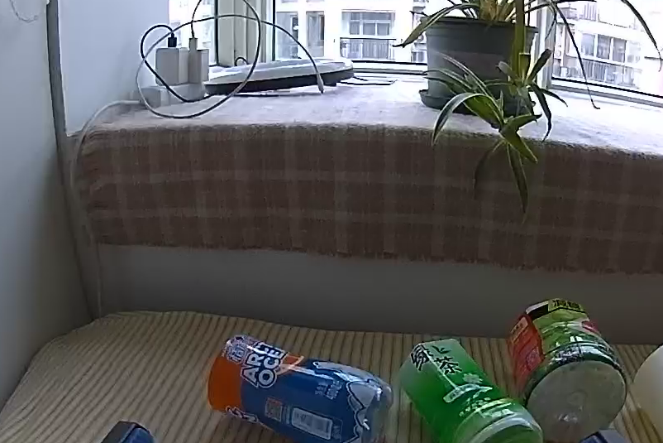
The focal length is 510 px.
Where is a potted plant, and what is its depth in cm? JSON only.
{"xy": [480, 49], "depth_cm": 53.9}
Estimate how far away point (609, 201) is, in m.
0.473
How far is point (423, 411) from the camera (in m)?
0.359
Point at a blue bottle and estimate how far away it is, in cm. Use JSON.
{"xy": [307, 397], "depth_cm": 33.4}
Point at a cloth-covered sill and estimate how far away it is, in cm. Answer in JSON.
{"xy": [360, 177], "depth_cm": 48.5}
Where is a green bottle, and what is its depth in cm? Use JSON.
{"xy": [468, 413], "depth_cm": 31.8}
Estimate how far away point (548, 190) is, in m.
0.474
